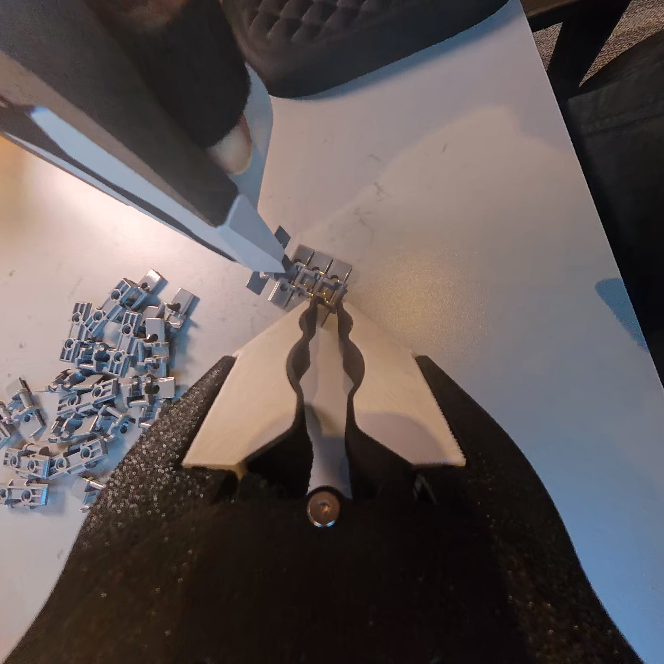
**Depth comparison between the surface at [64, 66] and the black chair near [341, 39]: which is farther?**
black chair near [341, 39]

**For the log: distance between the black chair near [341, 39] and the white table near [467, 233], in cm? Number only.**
13.5

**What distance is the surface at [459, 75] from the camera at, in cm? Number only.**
16.6

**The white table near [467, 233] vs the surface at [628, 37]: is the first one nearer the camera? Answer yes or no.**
yes

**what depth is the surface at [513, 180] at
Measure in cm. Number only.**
15.2

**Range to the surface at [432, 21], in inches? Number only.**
6.4

